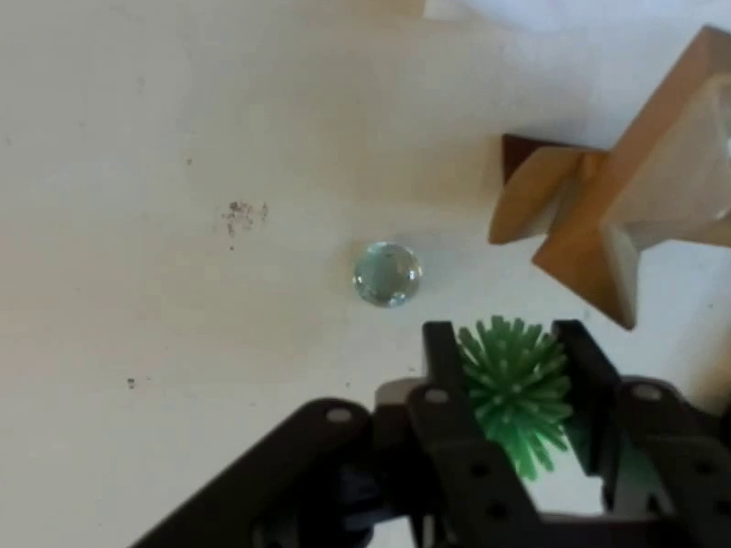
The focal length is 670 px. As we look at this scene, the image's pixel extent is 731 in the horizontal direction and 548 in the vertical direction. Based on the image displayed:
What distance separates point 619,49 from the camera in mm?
185

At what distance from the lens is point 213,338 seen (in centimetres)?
20.4

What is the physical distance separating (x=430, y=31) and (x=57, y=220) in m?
0.116

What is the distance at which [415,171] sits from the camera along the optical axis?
0.192 m

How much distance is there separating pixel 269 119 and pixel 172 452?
0.355 ft

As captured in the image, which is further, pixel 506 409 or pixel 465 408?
pixel 506 409

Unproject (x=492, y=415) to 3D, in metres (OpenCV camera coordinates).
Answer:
(0.029, 0.033, 0.155)

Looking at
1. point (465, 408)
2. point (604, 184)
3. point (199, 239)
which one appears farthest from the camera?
point (199, 239)

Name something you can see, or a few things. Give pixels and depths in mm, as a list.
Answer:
- green spiky ball [519,393]: 153 mm

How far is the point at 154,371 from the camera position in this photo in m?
0.206

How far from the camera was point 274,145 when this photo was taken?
189 mm

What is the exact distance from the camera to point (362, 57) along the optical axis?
18.3 centimetres

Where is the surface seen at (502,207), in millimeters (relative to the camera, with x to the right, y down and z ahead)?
(32, -16, 158)

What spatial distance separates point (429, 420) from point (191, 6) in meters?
0.127

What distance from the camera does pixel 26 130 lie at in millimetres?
185

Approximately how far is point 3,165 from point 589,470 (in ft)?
0.556

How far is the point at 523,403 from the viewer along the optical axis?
0.152m

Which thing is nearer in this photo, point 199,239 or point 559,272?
point 559,272
